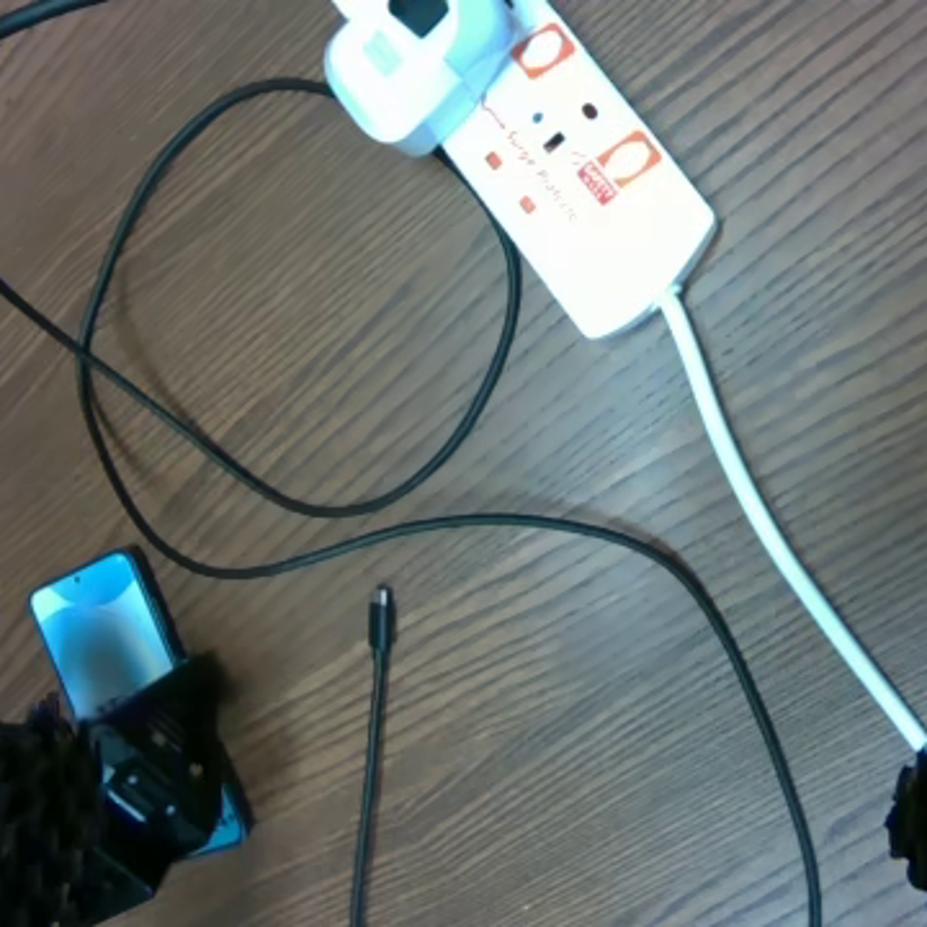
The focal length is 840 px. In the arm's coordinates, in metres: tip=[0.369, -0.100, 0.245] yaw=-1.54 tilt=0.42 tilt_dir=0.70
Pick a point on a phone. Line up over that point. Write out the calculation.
Phone: pixel (101, 614)
Going straight down, the gripper lands at: (691, 484)
Offset right in the image ≈ -0.290 m
Offset up in the image ≈ -0.077 m
Image right, in the arm's axes = (cos(yaw), sin(yaw)) = (cos(-1.54), sin(-1.54)) = (0.031, -1.000)
Image up, in the arm's axes = (-sin(yaw), cos(yaw)) = (1.000, 0.031)
Move = offset right × image right + offset up × image up = -0.290 × (0.031, -1.000) + (-0.077) × (1.000, 0.031) = (-0.086, 0.288) m
Target = tip + move = (0.369, -0.100) + (-0.086, 0.288) = (0.283, 0.188) m
Length of the move = √((-0.086)² + 0.288²) = 0.301 m
Lined up to begin with (within 0.02 m)? 0.301 ≥ 0.02, so no
